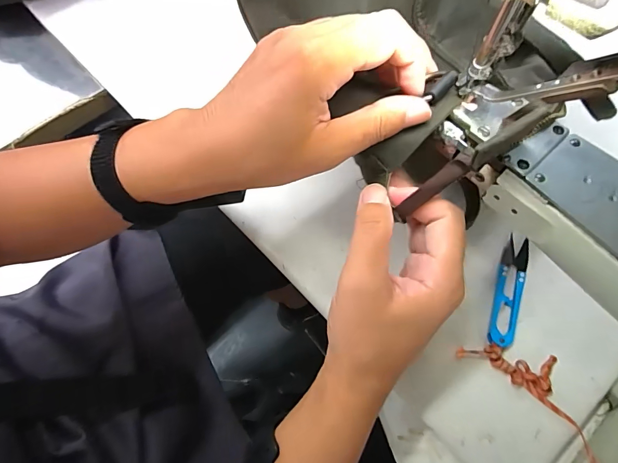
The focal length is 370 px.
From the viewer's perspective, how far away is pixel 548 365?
0.29 meters

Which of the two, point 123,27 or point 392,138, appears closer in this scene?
point 392,138

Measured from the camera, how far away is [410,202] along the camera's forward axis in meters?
0.22

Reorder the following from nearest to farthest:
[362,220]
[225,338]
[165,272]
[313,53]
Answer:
[313,53], [362,220], [165,272], [225,338]

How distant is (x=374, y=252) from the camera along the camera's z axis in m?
0.21

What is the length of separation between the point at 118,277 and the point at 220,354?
0.72 metres

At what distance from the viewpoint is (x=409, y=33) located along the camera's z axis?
0.622 ft

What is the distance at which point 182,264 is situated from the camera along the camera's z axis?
0.50 m

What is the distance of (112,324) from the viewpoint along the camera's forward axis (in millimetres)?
414

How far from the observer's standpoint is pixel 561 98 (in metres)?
0.17

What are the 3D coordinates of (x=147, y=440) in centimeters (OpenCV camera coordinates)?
(-17.1, 22.2, 39.5)

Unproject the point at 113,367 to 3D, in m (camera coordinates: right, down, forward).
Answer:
(-0.206, 0.144, 0.393)

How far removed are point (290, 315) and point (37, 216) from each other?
0.68 m

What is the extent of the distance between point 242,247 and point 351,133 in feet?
1.08

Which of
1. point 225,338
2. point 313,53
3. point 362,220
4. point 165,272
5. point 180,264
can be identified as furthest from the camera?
point 225,338

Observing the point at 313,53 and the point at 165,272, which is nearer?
the point at 313,53

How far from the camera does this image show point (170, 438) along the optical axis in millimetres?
404

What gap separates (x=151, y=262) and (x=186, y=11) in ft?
1.10

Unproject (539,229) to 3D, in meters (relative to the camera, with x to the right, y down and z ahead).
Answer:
(0.133, -0.001, 0.215)

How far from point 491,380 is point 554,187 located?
16.4 cm

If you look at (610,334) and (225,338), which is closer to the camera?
(610,334)

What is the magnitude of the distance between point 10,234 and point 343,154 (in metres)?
0.26

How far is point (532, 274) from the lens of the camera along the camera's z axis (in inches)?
12.52
